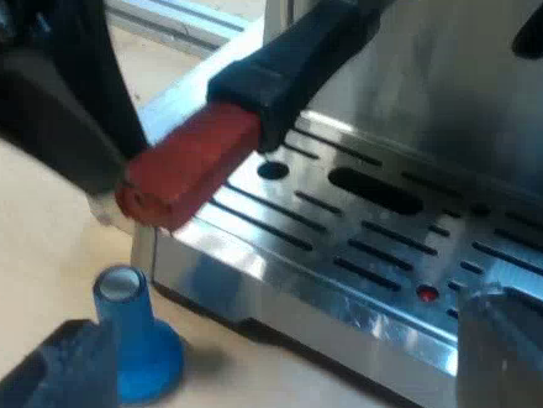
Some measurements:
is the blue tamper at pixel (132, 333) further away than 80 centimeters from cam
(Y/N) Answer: N
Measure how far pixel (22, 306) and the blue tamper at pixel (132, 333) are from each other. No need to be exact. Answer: 10 centimeters
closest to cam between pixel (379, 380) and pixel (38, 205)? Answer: pixel (379, 380)
